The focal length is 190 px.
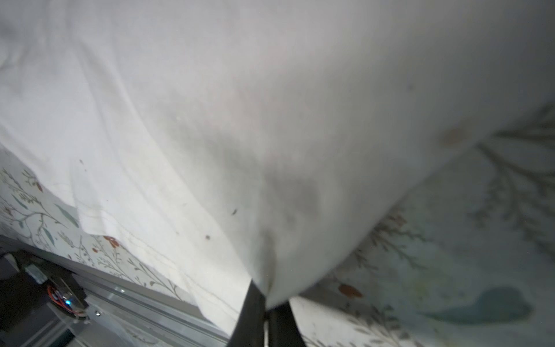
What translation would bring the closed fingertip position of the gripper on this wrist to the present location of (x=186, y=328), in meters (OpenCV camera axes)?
(-0.071, 0.083, 0.080)

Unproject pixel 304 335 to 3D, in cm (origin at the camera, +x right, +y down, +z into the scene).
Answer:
(2.0, 8.5, 10.6)

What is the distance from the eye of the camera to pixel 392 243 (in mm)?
64

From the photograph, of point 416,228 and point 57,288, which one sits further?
point 57,288

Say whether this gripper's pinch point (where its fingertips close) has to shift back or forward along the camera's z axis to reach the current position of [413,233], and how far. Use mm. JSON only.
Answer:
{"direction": "back", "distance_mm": 35}

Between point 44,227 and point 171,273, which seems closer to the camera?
point 171,273

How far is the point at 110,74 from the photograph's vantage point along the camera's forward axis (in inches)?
2.74

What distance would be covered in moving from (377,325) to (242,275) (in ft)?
0.20

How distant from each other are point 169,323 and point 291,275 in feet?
0.58

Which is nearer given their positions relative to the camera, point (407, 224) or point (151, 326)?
point (407, 224)

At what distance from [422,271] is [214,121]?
0.266 feet

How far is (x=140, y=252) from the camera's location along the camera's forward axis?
0.14m

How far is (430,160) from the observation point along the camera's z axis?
0.05 meters

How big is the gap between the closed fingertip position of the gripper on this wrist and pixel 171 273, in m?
0.08

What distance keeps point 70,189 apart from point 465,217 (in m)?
0.21

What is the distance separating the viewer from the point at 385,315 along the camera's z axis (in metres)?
0.08

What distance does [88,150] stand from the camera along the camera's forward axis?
0.10 m

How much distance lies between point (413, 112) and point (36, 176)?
0.26 m

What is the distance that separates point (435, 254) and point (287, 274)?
52 mm

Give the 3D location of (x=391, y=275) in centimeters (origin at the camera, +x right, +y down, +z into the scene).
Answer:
(4.4, 3.5, 6.9)

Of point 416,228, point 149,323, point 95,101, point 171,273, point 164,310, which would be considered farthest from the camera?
point 149,323

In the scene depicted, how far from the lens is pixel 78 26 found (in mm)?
69

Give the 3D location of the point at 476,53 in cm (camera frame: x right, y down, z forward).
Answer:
(4.4, -2.3, 4.1)

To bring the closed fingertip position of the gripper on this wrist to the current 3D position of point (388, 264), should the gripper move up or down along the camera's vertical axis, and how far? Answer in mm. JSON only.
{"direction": "up", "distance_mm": 19}

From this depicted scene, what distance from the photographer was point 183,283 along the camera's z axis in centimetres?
13.1

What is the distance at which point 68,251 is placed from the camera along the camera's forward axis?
22.4 cm

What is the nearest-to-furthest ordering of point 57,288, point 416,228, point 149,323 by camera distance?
1. point 416,228
2. point 149,323
3. point 57,288
